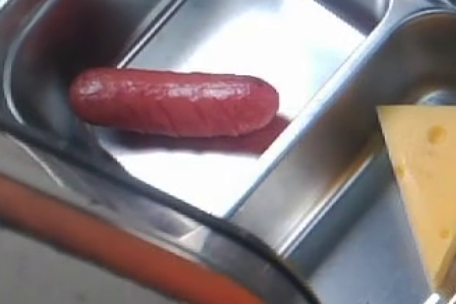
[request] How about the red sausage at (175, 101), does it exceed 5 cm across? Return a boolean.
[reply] False
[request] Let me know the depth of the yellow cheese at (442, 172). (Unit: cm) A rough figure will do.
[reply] 26 cm.
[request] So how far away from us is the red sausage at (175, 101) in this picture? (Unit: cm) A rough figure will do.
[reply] 30 cm.
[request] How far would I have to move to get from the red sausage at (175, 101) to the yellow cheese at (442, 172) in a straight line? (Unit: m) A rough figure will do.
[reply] 0.12 m.
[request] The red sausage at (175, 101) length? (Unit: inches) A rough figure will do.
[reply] 4 in.
